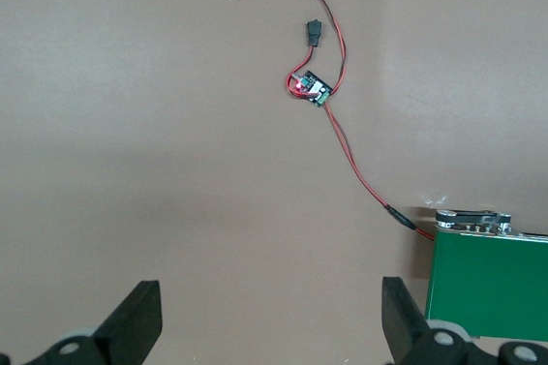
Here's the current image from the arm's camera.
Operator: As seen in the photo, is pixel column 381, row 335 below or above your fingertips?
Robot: Below.
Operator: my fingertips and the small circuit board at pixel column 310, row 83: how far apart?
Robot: 44 centimeters.
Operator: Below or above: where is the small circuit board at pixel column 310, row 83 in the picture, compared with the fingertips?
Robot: Above.
